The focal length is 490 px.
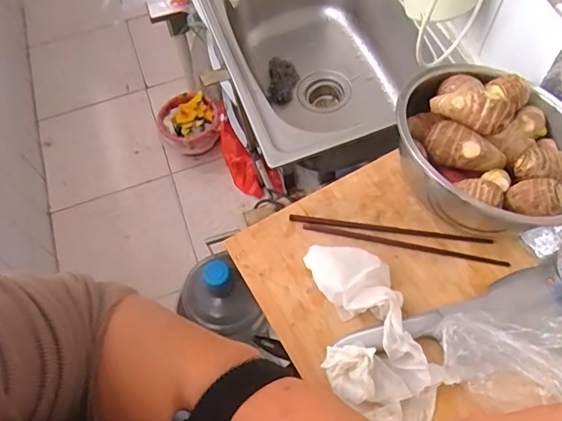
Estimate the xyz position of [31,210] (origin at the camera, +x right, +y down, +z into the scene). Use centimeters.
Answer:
(-75.5, 0.1, 149.2)

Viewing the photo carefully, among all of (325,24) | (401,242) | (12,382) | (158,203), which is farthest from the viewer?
(158,203)

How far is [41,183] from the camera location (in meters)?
1.574

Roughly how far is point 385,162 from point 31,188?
1.246m

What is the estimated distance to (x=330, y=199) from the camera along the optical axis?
0.643 metres

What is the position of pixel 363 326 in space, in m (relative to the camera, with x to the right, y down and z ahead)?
(0.093, 0.131, 0.554)

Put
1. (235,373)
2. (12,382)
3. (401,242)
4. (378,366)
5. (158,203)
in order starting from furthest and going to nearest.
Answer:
(158,203) > (401,242) > (378,366) > (235,373) > (12,382)

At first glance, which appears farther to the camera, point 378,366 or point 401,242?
point 401,242

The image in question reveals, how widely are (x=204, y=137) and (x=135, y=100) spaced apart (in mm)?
397

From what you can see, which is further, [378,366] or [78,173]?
[78,173]

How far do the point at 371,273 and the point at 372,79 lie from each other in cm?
59.4

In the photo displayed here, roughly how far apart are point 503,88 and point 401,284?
0.278m

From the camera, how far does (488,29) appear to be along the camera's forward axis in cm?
72.2

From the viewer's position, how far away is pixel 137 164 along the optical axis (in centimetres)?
164.9

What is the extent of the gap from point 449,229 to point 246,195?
0.986 m

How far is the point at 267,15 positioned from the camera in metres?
1.142

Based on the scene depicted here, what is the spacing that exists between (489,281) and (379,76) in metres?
0.587

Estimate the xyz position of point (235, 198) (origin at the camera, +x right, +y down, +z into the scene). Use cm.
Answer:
(-14.2, -3.6, 154.1)

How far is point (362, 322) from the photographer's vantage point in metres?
0.557

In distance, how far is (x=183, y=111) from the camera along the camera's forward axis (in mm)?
1561

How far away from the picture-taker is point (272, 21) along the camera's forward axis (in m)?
1.083

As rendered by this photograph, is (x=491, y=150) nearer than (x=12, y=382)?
No

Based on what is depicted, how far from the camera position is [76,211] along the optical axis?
1562 millimetres
